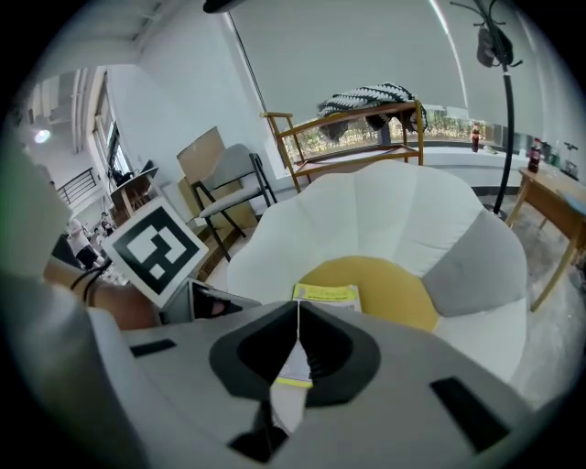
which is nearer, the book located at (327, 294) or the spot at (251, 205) The book located at (327, 294).
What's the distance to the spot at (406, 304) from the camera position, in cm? Roughly 29.2 centimeters.
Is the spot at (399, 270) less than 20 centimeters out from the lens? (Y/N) N.
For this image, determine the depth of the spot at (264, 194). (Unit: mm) Roughly 796 millimeters.
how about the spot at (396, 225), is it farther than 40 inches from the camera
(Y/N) N.
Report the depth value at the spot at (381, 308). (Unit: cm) Roughly 30.4 centimeters.
